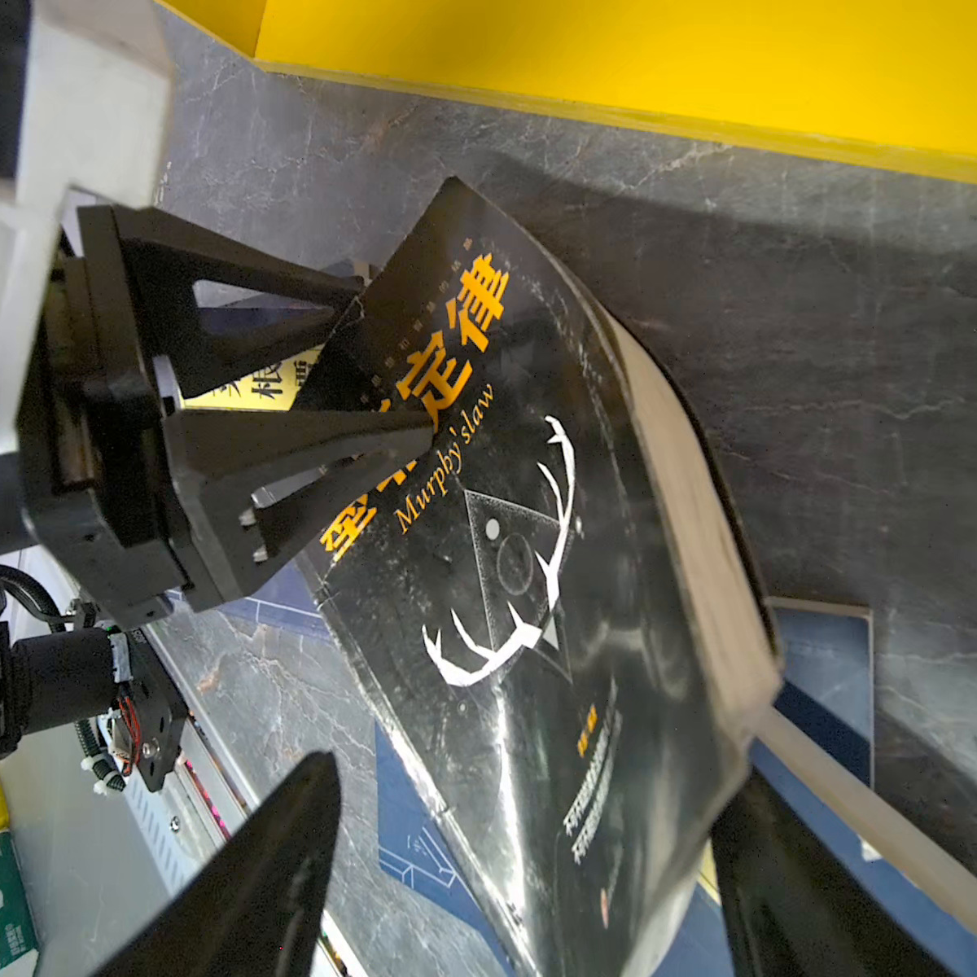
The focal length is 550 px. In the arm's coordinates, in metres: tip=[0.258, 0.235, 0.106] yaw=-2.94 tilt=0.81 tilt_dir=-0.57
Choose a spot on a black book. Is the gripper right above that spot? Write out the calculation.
Black book: pixel (534, 593)
Where the gripper would land: (603, 723)
Gap right in the image ~ -0.029 m
Gap up in the image ~ 0.022 m
Image right, in the arm's axes = (cos(yaw), sin(yaw)) = (cos(-2.94), sin(-2.94)) = (-0.980, -0.200)
Image up, in the arm's axes = (-sin(yaw), cos(yaw)) = (0.200, -0.980)
Move = gap right * image right + gap up * image up = -0.029 * (-0.980, -0.200) + 0.022 * (0.200, -0.980) = (0.033, -0.016) m
New position = tip + move = (0.258, 0.235) + (0.033, -0.016) = (0.291, 0.219) m
Length of the move = sqrt(0.033**2 + (-0.016)**2) = 0.037 m
Lined up (within 0.02 m)? 0.037 >= 0.02, so no
